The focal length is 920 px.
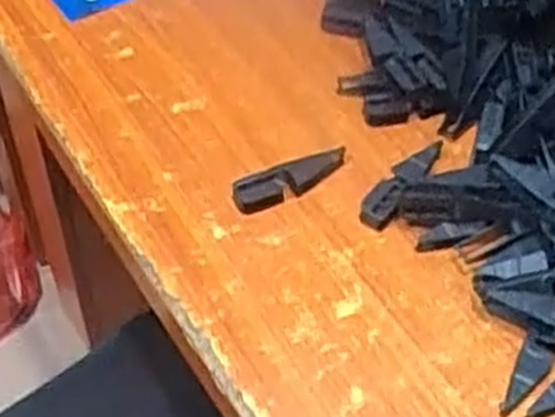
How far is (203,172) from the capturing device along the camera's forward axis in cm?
49.2

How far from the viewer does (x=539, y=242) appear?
0.461 metres

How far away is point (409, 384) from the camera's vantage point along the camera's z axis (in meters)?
0.423

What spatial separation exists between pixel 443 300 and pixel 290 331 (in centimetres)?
7.8

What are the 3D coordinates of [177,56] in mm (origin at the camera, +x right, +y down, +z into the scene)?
(-60, -91, 554)

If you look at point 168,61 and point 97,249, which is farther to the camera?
point 97,249

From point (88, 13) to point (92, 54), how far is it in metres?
0.048

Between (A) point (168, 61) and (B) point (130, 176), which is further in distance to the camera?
(A) point (168, 61)

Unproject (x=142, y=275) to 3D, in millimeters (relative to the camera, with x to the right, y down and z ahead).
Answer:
(-66, 33, 456)

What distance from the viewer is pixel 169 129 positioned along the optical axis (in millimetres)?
517

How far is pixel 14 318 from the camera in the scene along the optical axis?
1.113 m

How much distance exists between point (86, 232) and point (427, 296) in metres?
0.778

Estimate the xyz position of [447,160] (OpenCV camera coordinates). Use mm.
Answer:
(95, -27, 514)

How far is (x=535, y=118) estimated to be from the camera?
0.483 m

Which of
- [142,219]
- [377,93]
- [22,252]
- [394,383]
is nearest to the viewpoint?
[394,383]

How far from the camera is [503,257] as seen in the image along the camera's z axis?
0.460 m

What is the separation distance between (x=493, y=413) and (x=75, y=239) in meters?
0.833

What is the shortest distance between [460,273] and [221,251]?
121mm

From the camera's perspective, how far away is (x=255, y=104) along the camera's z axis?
0.529 metres

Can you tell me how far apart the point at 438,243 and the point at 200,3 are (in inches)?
9.23

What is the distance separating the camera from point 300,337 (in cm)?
43.6

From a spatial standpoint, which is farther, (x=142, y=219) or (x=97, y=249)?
(x=97, y=249)

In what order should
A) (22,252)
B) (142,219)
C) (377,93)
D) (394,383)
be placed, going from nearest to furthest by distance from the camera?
(394,383) < (142,219) < (377,93) < (22,252)
